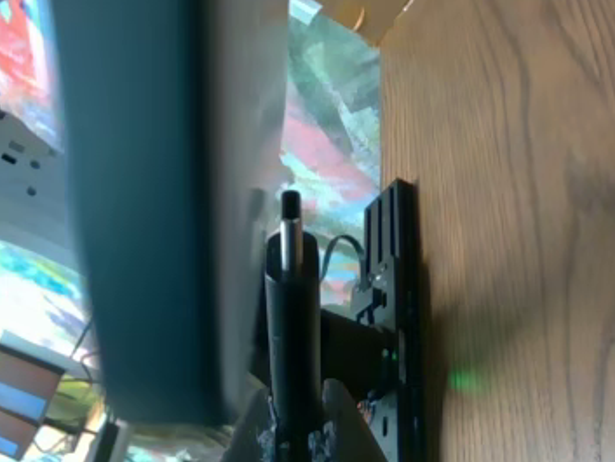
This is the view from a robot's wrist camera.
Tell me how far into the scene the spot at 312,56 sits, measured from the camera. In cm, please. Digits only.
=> 90.9
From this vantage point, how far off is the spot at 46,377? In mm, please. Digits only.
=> 1556
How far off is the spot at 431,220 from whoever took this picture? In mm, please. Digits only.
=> 524
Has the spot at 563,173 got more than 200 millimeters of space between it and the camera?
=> yes
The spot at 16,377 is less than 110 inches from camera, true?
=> yes
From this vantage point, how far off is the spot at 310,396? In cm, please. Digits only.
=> 8.6
